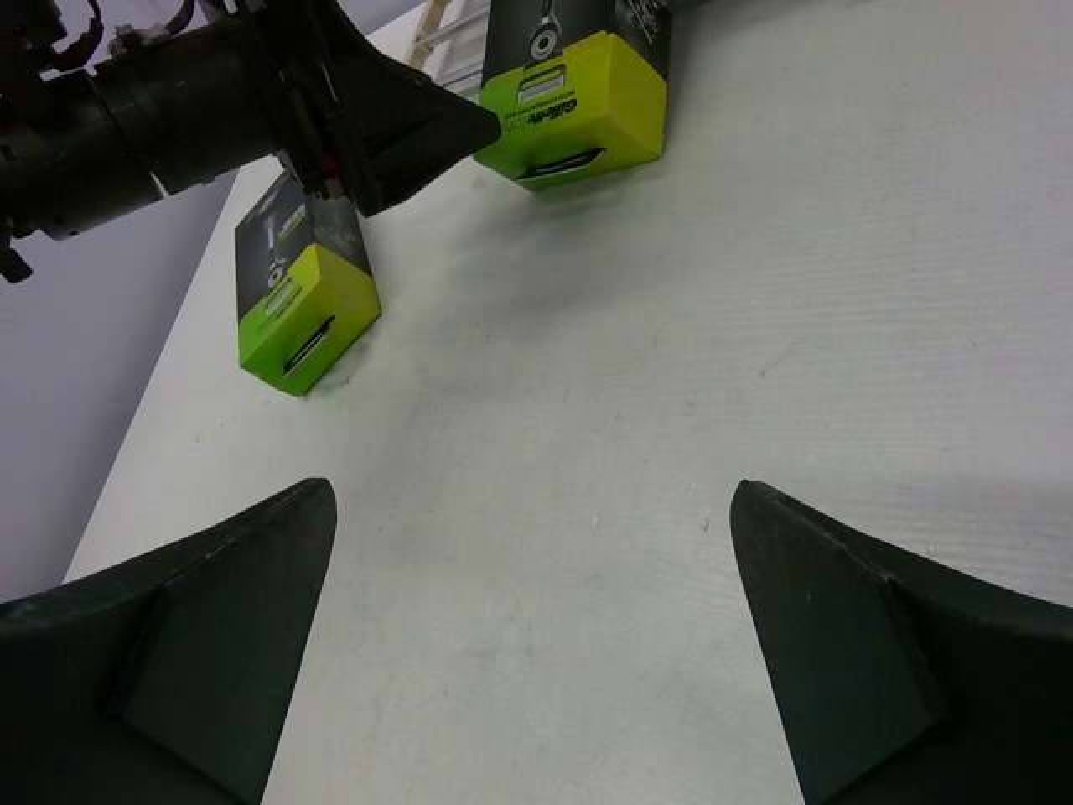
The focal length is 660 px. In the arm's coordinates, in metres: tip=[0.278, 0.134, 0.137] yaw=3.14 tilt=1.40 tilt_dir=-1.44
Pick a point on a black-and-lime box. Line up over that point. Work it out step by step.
Black-and-lime box: pixel (575, 67)
Spot straight below the gripper: (760, 588)
Gap right in the image ~ -0.029 m
Gap up in the image ~ 0.258 m
Image right, in the arm's axes = (cos(yaw), sin(yaw)) = (cos(3.14), sin(3.14)) = (-1.000, 0.002)
Image up, in the arm's axes = (-sin(yaw), cos(yaw)) = (-0.002, -1.000)
Move = gap right * image right + gap up * image up = -0.029 * (-1.000, 0.002) + 0.258 * (-0.002, -1.000) = (0.028, -0.258) m
Goal = tip + move = (0.278, 0.134) + (0.028, -0.258) = (0.306, -0.124) m
Length of the move = sqrt(0.028**2 + (-0.258)**2) = 0.260 m
Lined up before moving (within 0.02 m)? 0.260 >= 0.02, so no
